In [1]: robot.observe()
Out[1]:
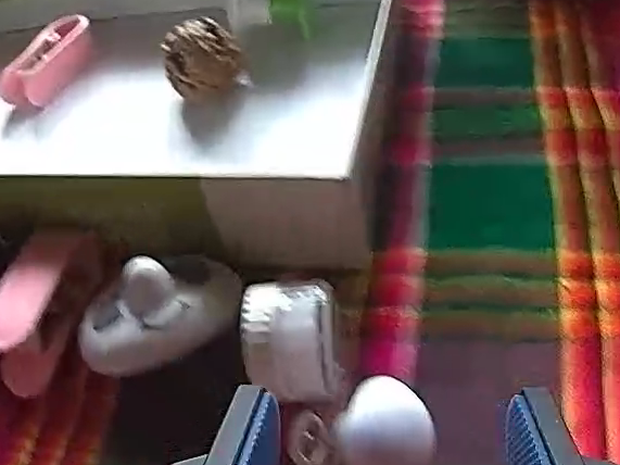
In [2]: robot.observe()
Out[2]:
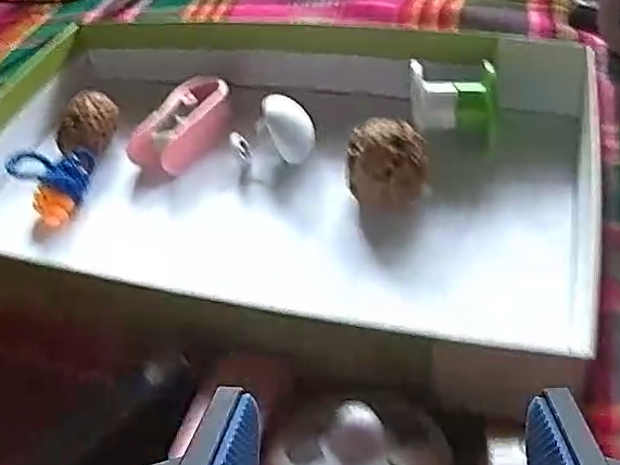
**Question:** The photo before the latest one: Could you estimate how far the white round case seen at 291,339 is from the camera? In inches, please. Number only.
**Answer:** 5.5

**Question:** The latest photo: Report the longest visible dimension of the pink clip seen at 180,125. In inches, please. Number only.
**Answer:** 2.0

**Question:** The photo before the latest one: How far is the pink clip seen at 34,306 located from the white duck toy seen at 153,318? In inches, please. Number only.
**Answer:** 1.4

